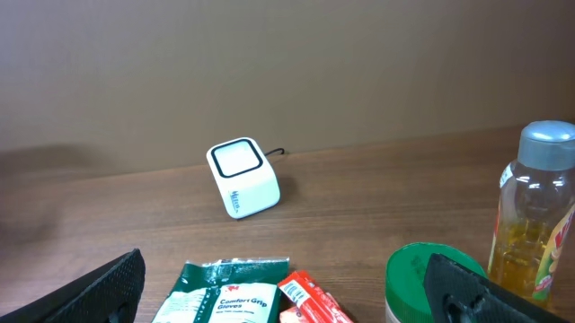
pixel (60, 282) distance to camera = 40 centimetres
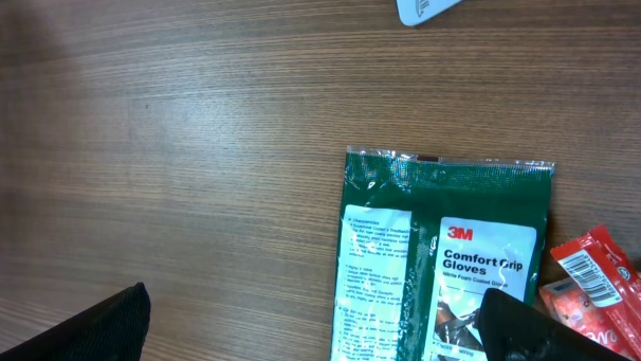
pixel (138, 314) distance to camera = 9 centimetres
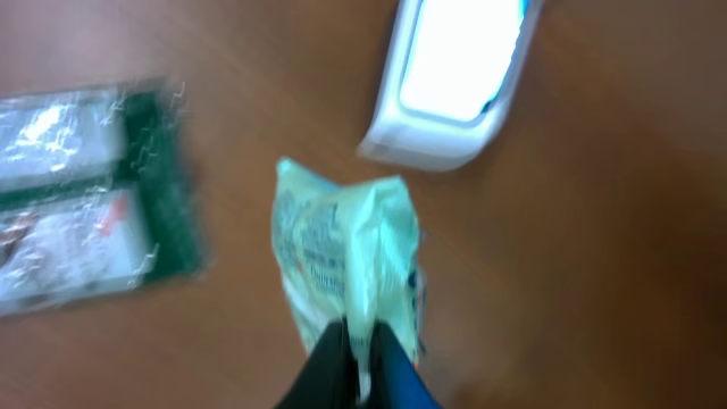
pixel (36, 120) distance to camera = 24 centimetres
